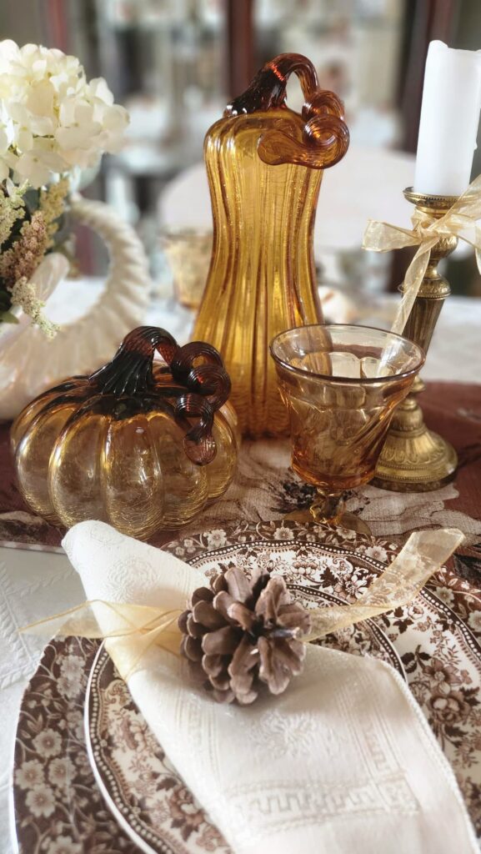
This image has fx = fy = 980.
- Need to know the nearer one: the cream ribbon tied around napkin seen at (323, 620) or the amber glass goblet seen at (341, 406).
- the cream ribbon tied around napkin
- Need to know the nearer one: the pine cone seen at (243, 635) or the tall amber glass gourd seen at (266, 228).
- the pine cone
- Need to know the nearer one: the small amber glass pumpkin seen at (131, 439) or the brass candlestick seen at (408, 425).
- the small amber glass pumpkin
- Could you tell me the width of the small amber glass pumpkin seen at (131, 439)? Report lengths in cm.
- 14.6 cm
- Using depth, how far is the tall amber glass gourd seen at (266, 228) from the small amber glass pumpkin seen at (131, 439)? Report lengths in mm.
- 195 mm
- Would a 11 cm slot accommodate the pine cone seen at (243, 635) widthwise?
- yes
